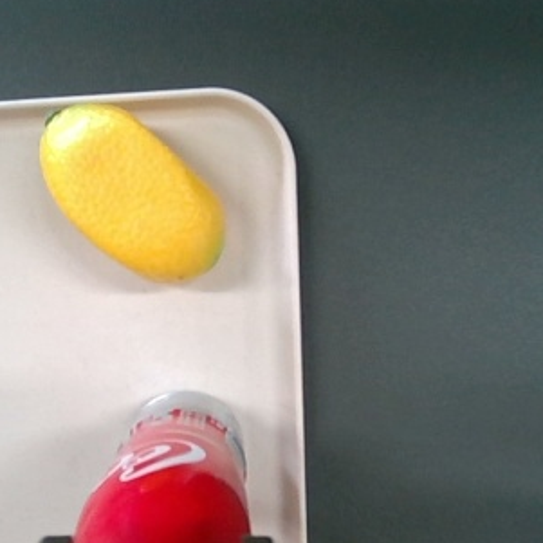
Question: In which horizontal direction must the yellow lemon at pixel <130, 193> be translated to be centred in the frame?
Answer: Right

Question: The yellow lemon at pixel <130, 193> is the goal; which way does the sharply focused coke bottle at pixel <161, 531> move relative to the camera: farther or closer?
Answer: Farther

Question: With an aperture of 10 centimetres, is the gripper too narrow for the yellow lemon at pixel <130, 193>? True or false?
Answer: False

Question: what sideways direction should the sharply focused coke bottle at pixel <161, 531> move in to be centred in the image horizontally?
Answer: Right

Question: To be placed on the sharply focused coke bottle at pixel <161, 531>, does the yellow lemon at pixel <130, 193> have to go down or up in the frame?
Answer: Down

